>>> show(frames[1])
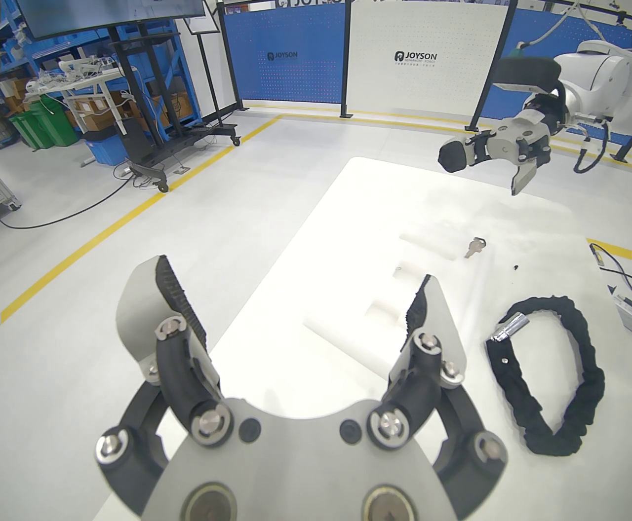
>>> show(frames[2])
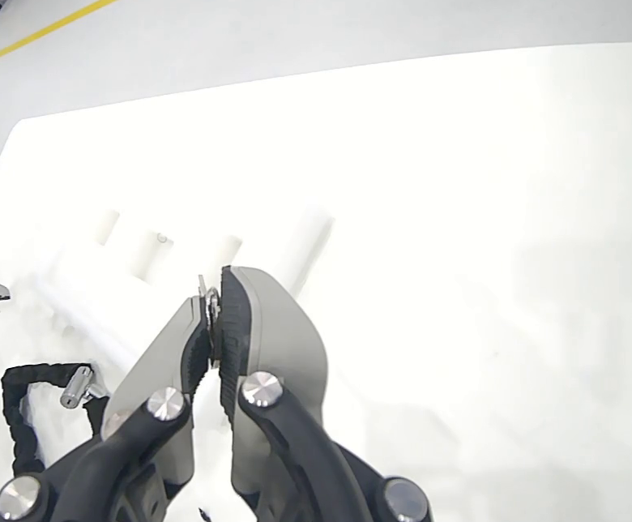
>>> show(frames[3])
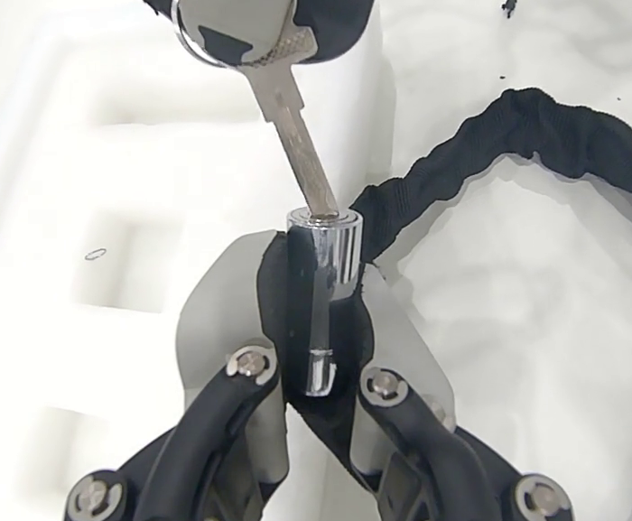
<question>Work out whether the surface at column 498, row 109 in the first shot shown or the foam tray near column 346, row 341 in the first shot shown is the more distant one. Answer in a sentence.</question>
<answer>The surface at column 498, row 109 in the first shot shown sits farther back.</answer>
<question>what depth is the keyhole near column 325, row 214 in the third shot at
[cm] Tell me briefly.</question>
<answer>Somewhere near 12 cm.</answer>
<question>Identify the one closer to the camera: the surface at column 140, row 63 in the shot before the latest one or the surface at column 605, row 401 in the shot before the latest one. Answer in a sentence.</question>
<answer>It's the surface at column 605, row 401 in the shot before the latest one.</answer>
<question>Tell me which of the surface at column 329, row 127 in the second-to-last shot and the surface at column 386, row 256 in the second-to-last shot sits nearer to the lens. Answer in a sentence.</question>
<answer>It's the surface at column 386, row 256 in the second-to-last shot.</answer>
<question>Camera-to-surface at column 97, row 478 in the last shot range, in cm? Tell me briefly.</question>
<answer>Maybe 7 cm.</answer>
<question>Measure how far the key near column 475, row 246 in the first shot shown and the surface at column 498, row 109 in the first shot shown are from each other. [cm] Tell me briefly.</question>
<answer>approx 297 cm</answer>
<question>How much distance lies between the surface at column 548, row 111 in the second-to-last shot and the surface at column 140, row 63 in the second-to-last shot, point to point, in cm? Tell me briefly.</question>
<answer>Roughly 181 cm in a straight line.</answer>
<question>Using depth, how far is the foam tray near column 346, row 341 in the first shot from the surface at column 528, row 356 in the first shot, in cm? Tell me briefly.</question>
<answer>Approximately 26 cm.</answer>
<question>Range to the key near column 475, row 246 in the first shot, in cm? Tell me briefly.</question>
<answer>Estimated at 40 cm.</answer>
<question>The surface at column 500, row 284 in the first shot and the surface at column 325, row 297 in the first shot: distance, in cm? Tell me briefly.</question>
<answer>Straight line: 31 cm.</answer>
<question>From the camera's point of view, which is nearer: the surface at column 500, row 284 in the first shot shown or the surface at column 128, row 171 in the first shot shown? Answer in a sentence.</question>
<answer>The surface at column 500, row 284 in the first shot shown is closer.</answer>
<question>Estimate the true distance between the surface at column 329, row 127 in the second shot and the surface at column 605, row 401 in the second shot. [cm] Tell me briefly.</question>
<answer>Roughly 28 cm in a straight line.</answer>
